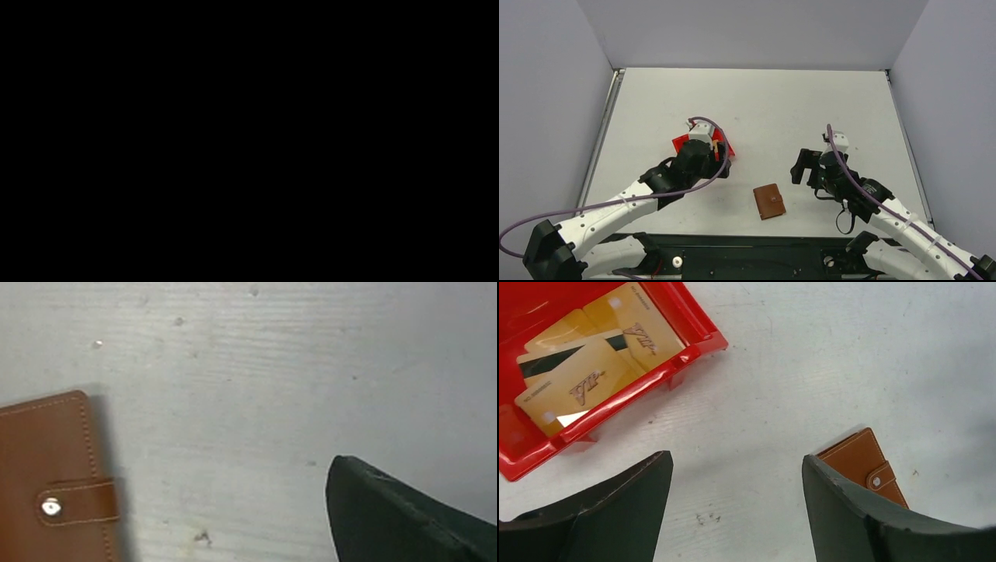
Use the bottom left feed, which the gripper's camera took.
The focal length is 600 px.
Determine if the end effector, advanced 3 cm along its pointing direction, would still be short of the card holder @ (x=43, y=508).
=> Yep.
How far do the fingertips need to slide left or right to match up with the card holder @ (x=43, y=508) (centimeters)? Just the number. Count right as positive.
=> -5.4
